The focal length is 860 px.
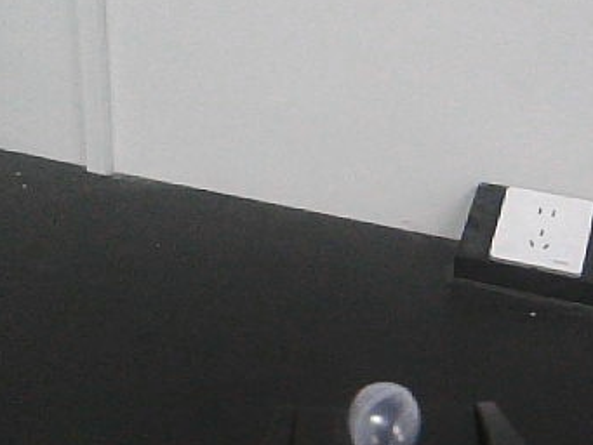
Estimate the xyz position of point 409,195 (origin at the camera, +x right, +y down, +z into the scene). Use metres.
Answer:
(0.118, -0.028, 0.887)

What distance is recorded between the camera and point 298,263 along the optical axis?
810 millimetres

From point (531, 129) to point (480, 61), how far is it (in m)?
0.082

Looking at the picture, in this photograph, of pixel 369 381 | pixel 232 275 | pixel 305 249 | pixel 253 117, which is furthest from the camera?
pixel 253 117

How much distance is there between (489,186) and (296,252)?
0.205 metres

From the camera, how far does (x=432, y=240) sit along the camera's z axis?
87.8 cm

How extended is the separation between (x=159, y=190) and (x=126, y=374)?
374mm

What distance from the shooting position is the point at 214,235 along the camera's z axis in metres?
0.857

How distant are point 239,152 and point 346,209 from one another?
0.134 meters

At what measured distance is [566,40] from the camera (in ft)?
2.539

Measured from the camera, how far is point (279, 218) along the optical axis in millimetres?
908

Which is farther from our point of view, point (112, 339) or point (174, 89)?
point (174, 89)

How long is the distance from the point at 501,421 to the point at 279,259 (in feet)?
2.322

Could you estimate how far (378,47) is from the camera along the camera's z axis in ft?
2.768

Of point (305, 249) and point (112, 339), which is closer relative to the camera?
point (112, 339)

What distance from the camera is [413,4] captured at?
2.675 ft

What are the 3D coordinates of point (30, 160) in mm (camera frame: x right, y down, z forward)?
(-304, -71, 1027)

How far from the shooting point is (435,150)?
85.9 centimetres

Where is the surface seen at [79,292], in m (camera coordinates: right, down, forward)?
(-0.178, 0.059, 0.730)

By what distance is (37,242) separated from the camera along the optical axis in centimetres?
82.1

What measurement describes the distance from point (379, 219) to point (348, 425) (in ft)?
2.645

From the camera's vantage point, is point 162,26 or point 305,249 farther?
point 162,26

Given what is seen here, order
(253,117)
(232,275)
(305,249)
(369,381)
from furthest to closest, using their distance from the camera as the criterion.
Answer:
(253,117)
(305,249)
(232,275)
(369,381)
